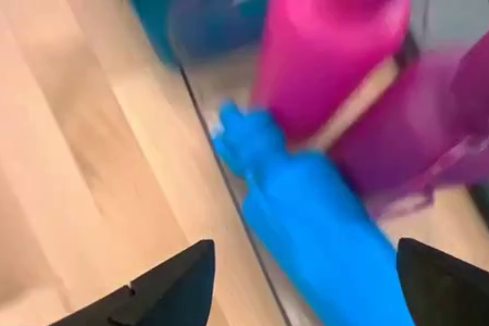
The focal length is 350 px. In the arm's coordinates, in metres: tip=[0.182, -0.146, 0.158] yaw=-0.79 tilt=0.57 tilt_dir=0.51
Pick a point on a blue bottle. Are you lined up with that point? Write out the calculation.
Blue bottle: pixel (317, 250)
Going straight down, the gripper lands at: (255, 257)
Offset right in the picture: about 0.034 m
Offset up in the picture: about 0.004 m
Picture right, in the arm's axes = (cos(yaw), sin(yaw)) = (cos(-0.79), sin(-0.79)) = (0.704, -0.710)
Picture up, in the arm's axes = (-sin(yaw), cos(yaw)) = (0.710, 0.704)
Move = offset right * picture right + offset up * picture up = 0.034 * (0.704, -0.710) + 0.004 * (0.710, 0.704) = (0.027, -0.021) m
Goal = tip + move = (0.182, -0.146) + (0.027, -0.021) = (0.209, -0.167) m
Distance to move = sqrt(0.027^2 + (-0.021)^2) = 0.034 m
Lined up (within 0.02 m)? 0.034 >= 0.02, so no
